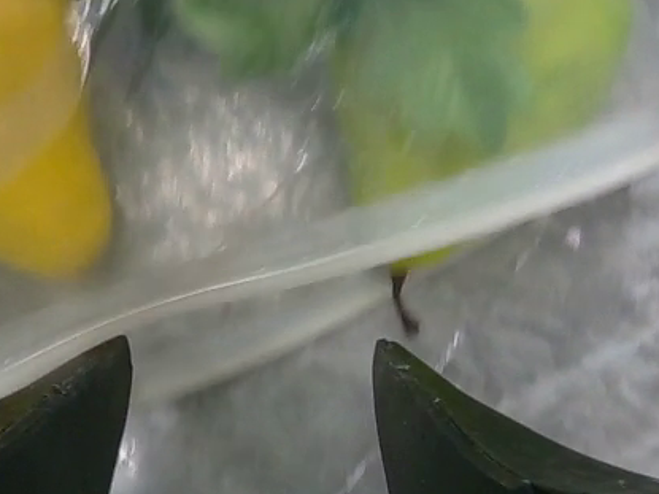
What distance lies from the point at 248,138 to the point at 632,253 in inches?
4.89

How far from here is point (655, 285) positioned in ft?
0.66

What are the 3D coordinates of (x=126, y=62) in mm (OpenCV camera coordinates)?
(-65, -59, 197)

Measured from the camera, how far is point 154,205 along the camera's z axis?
18.9 cm

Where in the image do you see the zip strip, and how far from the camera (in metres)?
(275, 283), 0.187 metres

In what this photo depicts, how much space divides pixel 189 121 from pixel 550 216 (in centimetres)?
11.6

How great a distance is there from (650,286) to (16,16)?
7.57 inches

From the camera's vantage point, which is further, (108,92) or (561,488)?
(108,92)

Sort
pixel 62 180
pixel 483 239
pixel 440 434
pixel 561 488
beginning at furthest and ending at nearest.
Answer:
pixel 483 239 > pixel 62 180 > pixel 440 434 > pixel 561 488

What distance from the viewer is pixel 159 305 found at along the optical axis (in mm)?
182

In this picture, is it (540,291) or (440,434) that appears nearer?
(440,434)

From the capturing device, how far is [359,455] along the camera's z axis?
18.0 centimetres

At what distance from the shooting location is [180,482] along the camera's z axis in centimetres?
17.4

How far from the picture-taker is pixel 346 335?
18.7cm

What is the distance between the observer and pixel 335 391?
0.18 meters

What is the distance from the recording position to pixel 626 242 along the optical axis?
0.20m

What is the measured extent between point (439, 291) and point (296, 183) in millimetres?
55

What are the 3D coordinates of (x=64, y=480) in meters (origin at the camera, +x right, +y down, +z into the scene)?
(-0.044, 0.039, 0.099)
